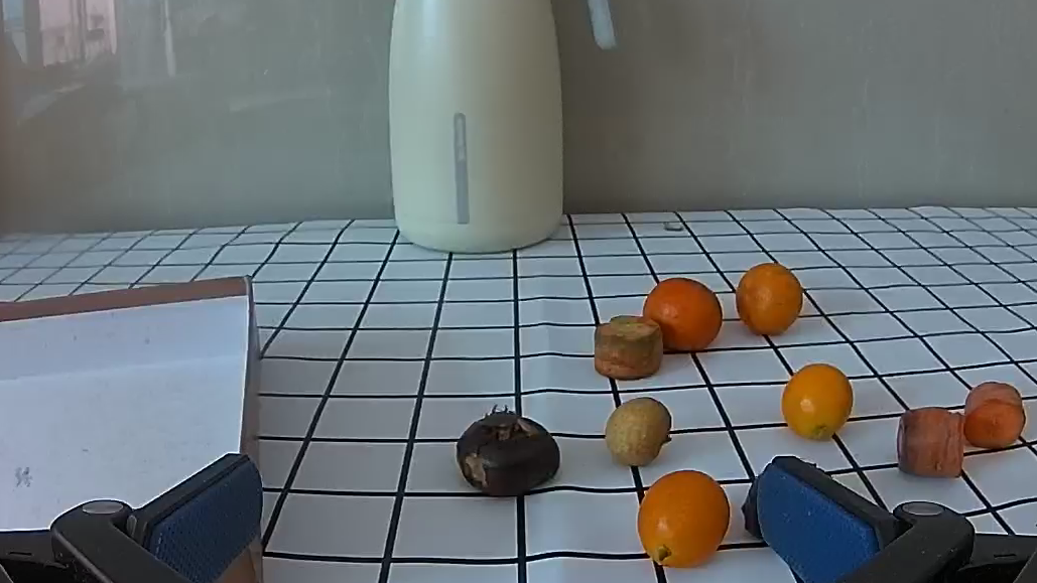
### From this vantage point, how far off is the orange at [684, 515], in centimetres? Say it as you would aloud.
Twenty-three centimetres

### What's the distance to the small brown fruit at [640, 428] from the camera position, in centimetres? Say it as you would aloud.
Twenty-nine centimetres

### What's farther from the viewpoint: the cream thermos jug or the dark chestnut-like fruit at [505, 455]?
The cream thermos jug

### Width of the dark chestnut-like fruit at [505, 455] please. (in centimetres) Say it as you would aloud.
Four centimetres

